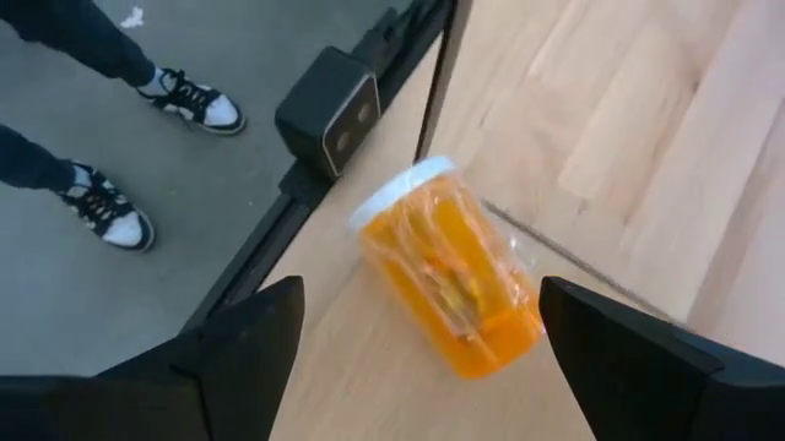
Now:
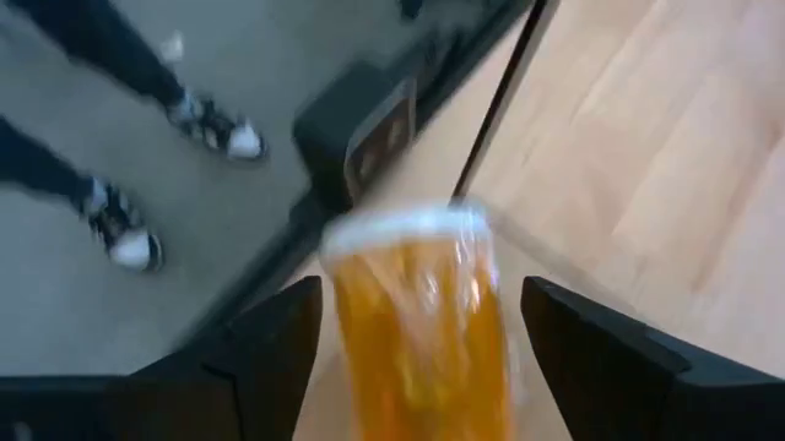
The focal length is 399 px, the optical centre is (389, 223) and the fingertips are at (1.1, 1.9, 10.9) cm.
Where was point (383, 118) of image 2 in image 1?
[351, 99]
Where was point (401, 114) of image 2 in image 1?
[367, 95]
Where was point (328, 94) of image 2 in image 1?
[301, 84]
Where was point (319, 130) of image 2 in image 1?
[298, 118]
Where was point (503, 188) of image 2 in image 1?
[463, 149]
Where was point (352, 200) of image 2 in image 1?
[335, 172]
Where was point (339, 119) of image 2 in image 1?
[315, 108]
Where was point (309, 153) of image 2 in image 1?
[291, 141]
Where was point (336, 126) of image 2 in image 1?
[313, 115]
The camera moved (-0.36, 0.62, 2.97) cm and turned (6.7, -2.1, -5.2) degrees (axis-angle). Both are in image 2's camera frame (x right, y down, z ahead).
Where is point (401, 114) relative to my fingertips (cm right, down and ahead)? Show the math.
Same point in image 1: (367, 95)
Lens distortion: small
Corrected for the turn = (367, 95) rotated by (-6.7, 2.1, 5.2) degrees = (391, 144)
Shift in y = 144 - 114 = 30 px
Pixels from centre = 144 - 223 = -79 px
Depth = (focal length × move down - pixels from centre × move ahead) / shift = (399 × 0.62 - (-79) × 2.97) / 30 = (247.38 - (-234.63)) / 30 = 482.01 / 30 = 16.1 cm
Right of the camera = (x - centre x) × depth / focal length = (401 - 389) × 16.1 / 399 = 0.5 cm
Down from the camera = (y - centre y) × depth / focal length = (114 - 223) × 16.1 / 399 = -4.4 cm
From the fingertips = (right, down, depth) - fingertips = (0.5, -4.4, 16.1) - (1.1, 1.9, 10.9) = (-0.6, -6.3, 5.2) cm
Would closing now pinch that exact spot? no
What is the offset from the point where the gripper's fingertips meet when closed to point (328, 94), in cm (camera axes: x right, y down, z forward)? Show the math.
Same point in image 1: (301, 84)
Lens distortion: small
Corrected for the turn = (301, 84) rotated by (-6.7, 2.1, 5.2) degrees = (329, 129)
Shift in y = 129 - 94 = 35 px
Pixels from centre = 129 - 223 = -94 px
Depth = (focal length × move down - pixels from centre × move ahead) / shift = (399 × 0.62 - (-94) × 2.97) / 35 = (247.38 - (-279.18)) / 35 = 526.56 / 35 = 15.0 cm
Right of the camera = (x - centre x) × depth / focal length = (328 - 389) × 15.0 / 399 = -2.3 cm
Down from the camera = (y - centre y) × depth / focal length = (94 - 223) × 15.0 / 399 = -4.8 cm
From the fingertips = (right, down, depth) - fingertips = (-2.3, -4.8, 15.0) - (1.1, 1.9, 10.9) = (-3.4, -6.7, 4.1) cm
Would closing now pinch that exact spot? no
